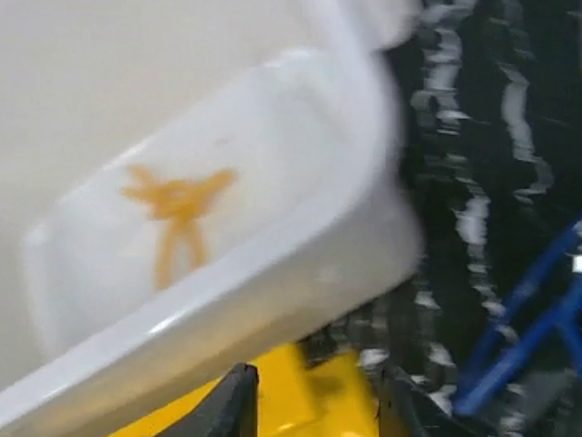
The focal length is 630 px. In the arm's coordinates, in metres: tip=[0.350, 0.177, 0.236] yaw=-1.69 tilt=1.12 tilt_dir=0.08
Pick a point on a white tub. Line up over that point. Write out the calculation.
White tub: pixel (50, 50)
Going straight down, the gripper lands at: (479, 416)
Offset right in the image: about -0.211 m
Offset up in the image: about 0.208 m
Image right, in the arm's axes = (cos(yaw), sin(yaw)) = (cos(-1.69), sin(-1.69)) = (-0.119, -0.993)
Image up, in the arm's axes = (-sin(yaw), cos(yaw)) = (0.993, -0.119)
Move = offset right * image right + offset up * image up = -0.211 * (-0.119, -0.993) + 0.208 * (0.993, -0.119) = (0.232, 0.185) m
Goal = tip + move = (0.350, 0.177) + (0.232, 0.185) = (0.582, 0.362) m
Distance to move = sqrt(0.232^2 + 0.185^2) = 0.297 m
Lined up before moving (within 0.02 m)? 0.297 >= 0.02, so no
